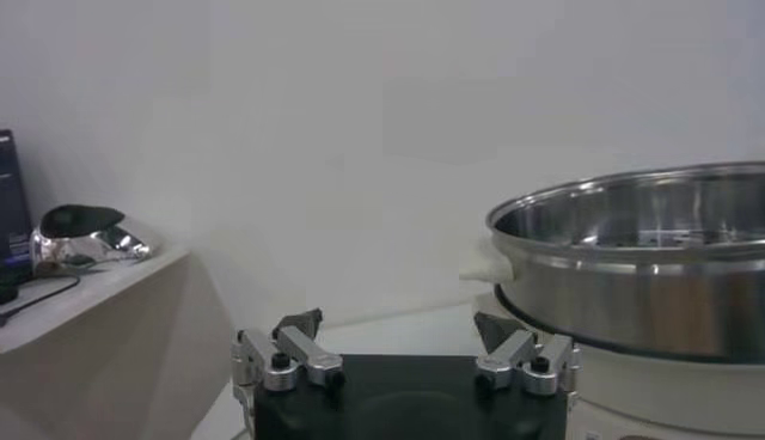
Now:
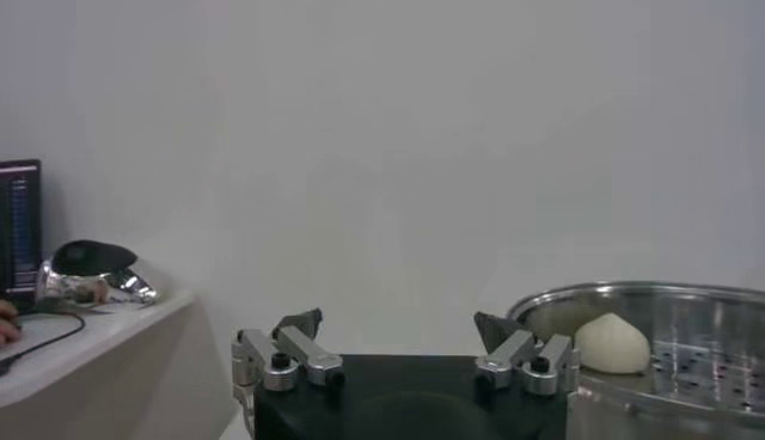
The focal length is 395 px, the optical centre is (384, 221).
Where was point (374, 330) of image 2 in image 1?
[369, 263]
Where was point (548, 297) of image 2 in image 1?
[531, 199]
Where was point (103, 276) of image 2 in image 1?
[94, 236]
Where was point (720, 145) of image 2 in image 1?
[704, 32]
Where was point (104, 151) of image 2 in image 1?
[74, 113]
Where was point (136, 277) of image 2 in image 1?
[129, 236]
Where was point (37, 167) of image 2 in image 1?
[10, 138]
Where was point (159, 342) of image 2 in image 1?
[162, 298]
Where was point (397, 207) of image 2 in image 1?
[377, 136]
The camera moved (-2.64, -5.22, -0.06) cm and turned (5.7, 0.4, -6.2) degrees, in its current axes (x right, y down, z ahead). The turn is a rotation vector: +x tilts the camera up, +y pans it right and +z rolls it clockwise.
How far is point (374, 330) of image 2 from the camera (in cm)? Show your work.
Same point in image 1: (369, 263)
Lens distortion: small
Without the rotation = (369, 263) rotated by (-5.7, -0.4, 6.2) degrees = (359, 301)
Shift in y = 301 − 330 = -29 px
Pixels from centre = 301 − 221 = 80 px
Depth = (focal length × move down − pixels from centre × move ahead) / shift = (395 × (-5.22) − 80 × (-0.06)) / (-29) = (-2061.9 − (-4.8)) / (-29) = -2057.1 / (-29) = 70.9 cm
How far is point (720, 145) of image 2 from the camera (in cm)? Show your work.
Same point in image 1: (704, 32)
Lens distortion: small
Without the rotation = (704, 32) rotated by (-5.7, -0.4, 6.2) degrees = (704, 112)
Shift in y = 112 − 145 = -33 px
Pixels from centre = 112 − 221 = -109 px
Depth = (focal length × move down − pixels from centre × move ahead) / shift = (395 × (-5.22) − (-109) × (-0.06)) / (-33) = (-2061.9 − 6.54) / (-33) = -2068.44 / (-33) = 62.7 cm
